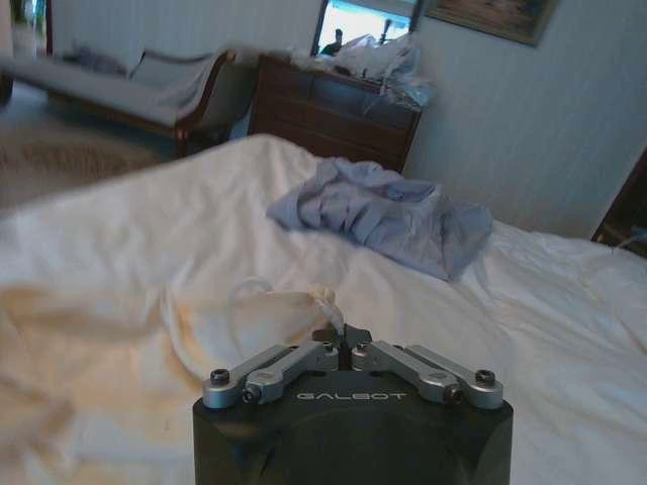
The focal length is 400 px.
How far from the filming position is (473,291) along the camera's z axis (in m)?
0.762

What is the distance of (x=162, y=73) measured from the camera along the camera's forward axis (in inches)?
128.54

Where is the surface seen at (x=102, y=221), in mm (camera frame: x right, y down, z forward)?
(-327, -35, 593)

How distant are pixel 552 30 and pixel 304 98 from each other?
5.667 feet

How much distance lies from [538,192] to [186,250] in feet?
10.141

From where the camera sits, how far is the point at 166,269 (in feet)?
1.743

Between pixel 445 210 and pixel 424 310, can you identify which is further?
pixel 445 210

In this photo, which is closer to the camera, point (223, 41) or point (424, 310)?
point (424, 310)

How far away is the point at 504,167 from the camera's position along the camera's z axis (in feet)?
9.858

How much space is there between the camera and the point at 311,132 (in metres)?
2.765

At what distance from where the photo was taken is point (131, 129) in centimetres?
333.6

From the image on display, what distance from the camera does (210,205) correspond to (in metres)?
0.774

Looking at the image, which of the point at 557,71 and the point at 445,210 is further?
the point at 557,71

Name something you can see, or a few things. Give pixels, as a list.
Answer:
- clothes (254, 314)

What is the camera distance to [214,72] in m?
2.515

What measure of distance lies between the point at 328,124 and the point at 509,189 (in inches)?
59.12

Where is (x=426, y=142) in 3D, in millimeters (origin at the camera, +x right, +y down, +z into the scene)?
(830, -794, 3073)

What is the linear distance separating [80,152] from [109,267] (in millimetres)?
2556
